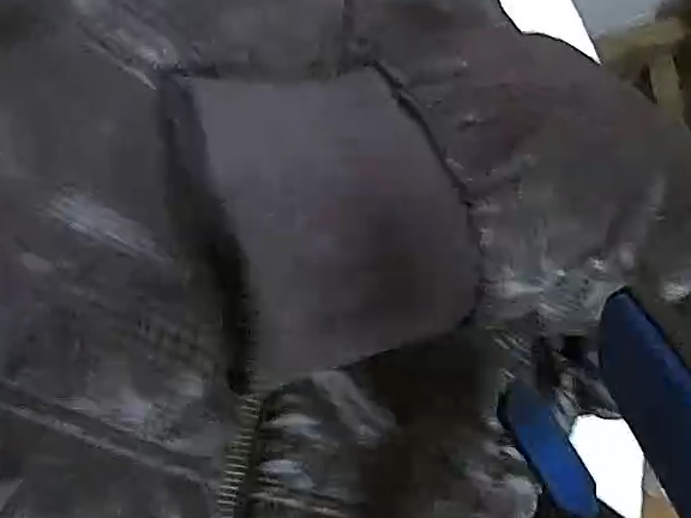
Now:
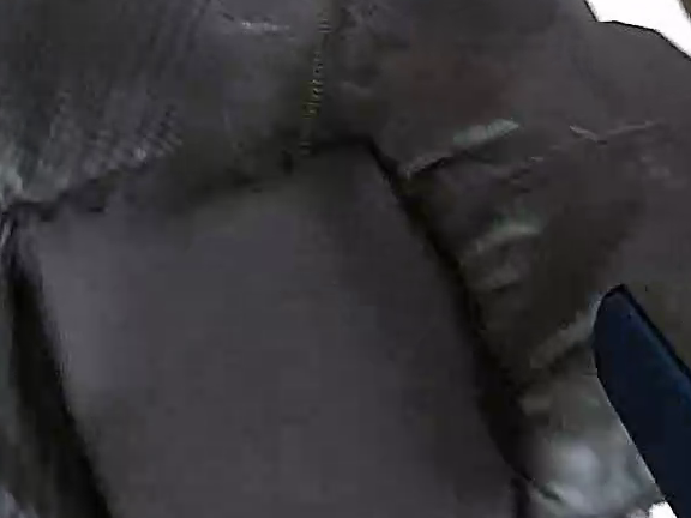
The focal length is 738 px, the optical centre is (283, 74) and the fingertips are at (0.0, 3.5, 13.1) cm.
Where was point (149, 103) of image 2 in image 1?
[244, 27]
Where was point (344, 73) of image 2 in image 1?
[357, 41]
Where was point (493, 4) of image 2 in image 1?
[450, 15]
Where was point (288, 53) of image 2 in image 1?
[323, 18]
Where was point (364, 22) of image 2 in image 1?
[366, 13]
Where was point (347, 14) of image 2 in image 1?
[355, 6]
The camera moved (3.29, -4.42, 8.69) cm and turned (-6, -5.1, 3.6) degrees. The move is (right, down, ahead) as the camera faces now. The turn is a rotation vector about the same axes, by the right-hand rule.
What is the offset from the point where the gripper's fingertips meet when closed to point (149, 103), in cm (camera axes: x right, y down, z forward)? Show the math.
Same point in image 1: (244, 27)
Lens distortion: small
Corrected for the turn = (244, 27) rotated by (6, 5.1, -3.6) degrees = (304, -51)
Parallax in x = 304 − 149 = 155 px
Pixels from centre = 304 − 283 = 21 px
Depth = (focal length × move right − pixels from centre × move ahead) / parallax = (738 × 3.29 − 21 × 8.69) / 155 = (2428.02 − 182.49) / 155 = 2245.53 / 155 = 14.5 cm
Right of the camera = (x − centre x) × depth / focal length = (149 − 283) × 14.5 / 738 = -2.6 cm
Down from the camera = (y − centre y) × depth / focal length = (103 − 74) × 14.5 / 738 = 0.6 cm
Offset = (right, down, depth) − fingertips = (-2.6, 0.6, 14.5) − (0.0, 3.5, 13.1) = (-2.6, -2.9, 1.4) cm
Between the fingers? no
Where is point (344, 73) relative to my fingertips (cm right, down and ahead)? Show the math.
Same point in image 1: (357, 41)
Lens distortion: small
Corrected for the turn = (357, 41) rotated by (6, 5.1, -3.6) degrees = (421, -45)
Parallax in y = -45 − 73 = -118 px
Pixels from centre = -45 − 74 = -119 px
Depth = (focal length × move down − pixels from centre × move ahead) / parallax = (738 × (-4.42) − (-119) × 8.69) / (-118) = (-3261.96 − (-1034.11)) / (-118) = -2227.85 / (-118) = 18.9 cm
Right of the camera = (x − centre x) × depth / focal length = (344 − 283) × 18.9 / 738 = 1.6 cm
Down from the camera = (y − centre y) × depth / focal length = (73 − 74) × 18.9 / 738 = 0.0 cm
Offset = (right, down, depth) − fingertips = (1.6, 0.0, 18.9) − (0.0, 3.5, 13.1) = (1.6, -3.5, 5.8) cm
Between the fingers? no
